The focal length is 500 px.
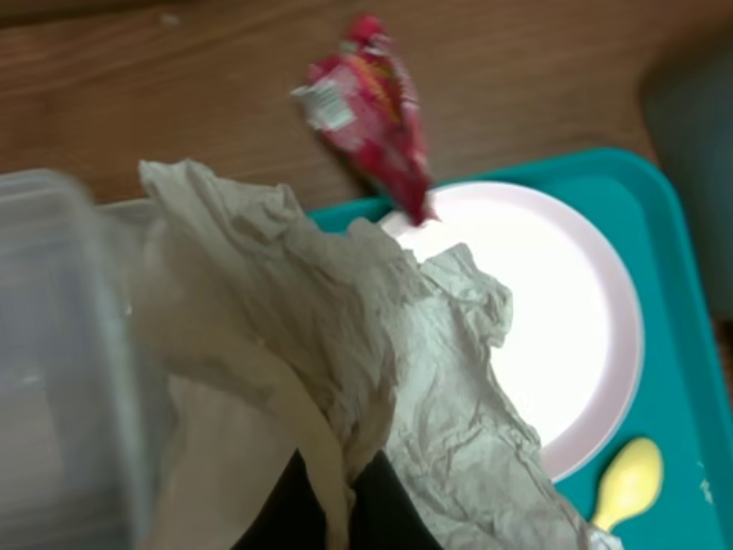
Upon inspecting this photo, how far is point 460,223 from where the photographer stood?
0.305m

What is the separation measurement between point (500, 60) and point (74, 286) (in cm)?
30.3

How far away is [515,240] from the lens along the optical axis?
310mm

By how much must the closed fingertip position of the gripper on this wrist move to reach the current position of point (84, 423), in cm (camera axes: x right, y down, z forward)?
(-16.2, 5.5, 19.0)

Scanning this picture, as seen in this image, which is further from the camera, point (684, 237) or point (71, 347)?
point (684, 237)

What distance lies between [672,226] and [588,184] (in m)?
0.056

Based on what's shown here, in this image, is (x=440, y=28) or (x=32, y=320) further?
(x=440, y=28)

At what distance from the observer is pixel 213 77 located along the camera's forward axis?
1.021 ft

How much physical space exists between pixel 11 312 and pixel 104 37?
0.594 feet

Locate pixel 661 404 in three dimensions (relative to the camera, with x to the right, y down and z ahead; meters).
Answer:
(0.189, 0.083, 0.325)

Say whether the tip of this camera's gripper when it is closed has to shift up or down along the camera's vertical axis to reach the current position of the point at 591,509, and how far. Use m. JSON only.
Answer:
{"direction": "down", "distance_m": 0.114}

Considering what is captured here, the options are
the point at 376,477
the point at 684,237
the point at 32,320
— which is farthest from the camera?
the point at 684,237

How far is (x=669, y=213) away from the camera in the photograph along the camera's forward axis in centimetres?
31.6

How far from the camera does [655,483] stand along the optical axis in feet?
1.041

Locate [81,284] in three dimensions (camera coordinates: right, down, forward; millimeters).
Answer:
(-172, 6, 289)

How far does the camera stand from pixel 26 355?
28.3 centimetres

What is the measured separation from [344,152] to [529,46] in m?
0.142

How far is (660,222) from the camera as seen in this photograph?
321 mm

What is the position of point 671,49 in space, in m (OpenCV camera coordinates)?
(0.202, -0.150, 0.337)

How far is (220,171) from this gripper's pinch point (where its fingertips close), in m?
0.252

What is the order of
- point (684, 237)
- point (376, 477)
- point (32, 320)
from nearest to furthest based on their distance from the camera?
1. point (376, 477)
2. point (32, 320)
3. point (684, 237)

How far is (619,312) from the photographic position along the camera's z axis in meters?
0.311

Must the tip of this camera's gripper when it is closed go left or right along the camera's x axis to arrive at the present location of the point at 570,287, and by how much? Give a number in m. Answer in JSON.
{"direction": "right", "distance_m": 0.132}

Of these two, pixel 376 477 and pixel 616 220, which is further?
pixel 616 220

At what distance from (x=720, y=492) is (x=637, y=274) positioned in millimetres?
147

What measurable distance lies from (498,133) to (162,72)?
0.718 feet

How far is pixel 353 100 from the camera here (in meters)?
0.307
